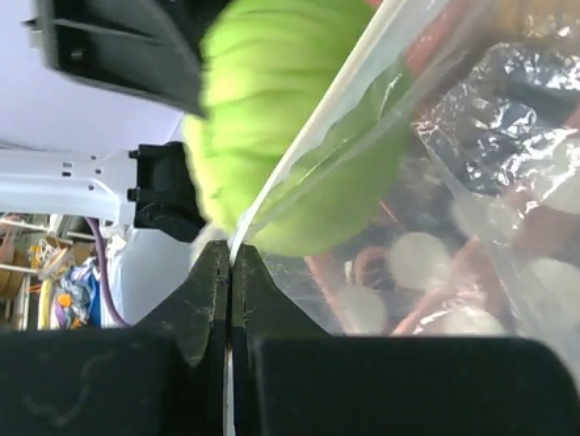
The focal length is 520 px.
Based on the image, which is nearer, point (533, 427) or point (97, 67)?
point (533, 427)

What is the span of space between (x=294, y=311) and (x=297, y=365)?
0.060m

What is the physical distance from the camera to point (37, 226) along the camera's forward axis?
3.926 metres

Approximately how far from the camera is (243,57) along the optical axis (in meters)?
0.157

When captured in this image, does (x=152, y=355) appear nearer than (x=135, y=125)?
Yes

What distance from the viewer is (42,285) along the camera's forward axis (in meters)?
3.610

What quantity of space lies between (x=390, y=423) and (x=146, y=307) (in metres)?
0.823

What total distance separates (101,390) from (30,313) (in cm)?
415.6

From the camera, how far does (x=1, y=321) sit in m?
3.760

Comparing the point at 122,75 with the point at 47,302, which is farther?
the point at 47,302

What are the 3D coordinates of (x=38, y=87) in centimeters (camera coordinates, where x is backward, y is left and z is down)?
(-71.4, 36.9, -19.1)

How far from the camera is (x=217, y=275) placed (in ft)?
0.366

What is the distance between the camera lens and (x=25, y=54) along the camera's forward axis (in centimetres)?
66.9

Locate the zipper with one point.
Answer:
(369, 41)

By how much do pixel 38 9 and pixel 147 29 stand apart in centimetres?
4.6

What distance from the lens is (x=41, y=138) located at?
784 mm

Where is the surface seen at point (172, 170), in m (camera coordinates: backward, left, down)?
(-0.504, 0.118, -0.048)

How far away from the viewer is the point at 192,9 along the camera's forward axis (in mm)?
226
